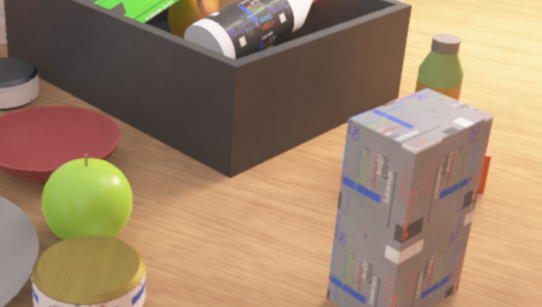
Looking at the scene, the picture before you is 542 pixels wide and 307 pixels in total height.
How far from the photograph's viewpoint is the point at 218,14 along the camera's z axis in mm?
885

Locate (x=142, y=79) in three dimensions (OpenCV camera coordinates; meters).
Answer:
(-0.137, -0.078, 0.866)

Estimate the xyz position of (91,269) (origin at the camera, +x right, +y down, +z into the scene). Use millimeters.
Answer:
(-135, 87, 616)

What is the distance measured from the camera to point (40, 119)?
0.857 m

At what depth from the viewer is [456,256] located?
65.9 centimetres

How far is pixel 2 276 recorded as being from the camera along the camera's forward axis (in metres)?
0.636

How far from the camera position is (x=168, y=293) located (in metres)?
0.653

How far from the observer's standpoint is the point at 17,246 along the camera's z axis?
0.670 m

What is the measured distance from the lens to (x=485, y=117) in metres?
0.607

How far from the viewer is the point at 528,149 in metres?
0.925

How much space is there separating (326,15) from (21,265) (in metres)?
0.547

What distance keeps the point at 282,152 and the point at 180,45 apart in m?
0.161

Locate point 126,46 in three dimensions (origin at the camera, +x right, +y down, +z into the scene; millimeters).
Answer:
(-154, -114, 866)

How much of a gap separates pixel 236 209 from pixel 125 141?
0.175 m

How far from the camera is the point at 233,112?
78.7 centimetres
